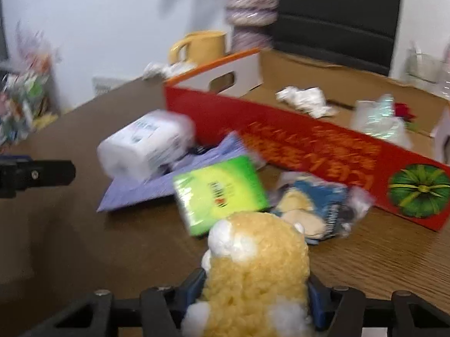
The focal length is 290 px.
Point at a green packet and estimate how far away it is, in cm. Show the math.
Pixel: (210, 193)
Endpoints: (180, 208), (259, 180)
Size in the image = √((259 − 180)² + (208 − 180)²) = 84 px
Actual size ≈ 6.8 cm
Depth = focal length × actual size ÷ size in the image = 290 × 6.8 ÷ 84 = 23.5 cm
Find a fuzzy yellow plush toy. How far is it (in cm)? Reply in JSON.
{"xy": [251, 307], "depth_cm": 9.3}
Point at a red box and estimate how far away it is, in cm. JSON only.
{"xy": [419, 184], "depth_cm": 21.6}
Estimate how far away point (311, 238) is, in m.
0.216
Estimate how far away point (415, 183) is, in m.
0.217
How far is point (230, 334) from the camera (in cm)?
8.6
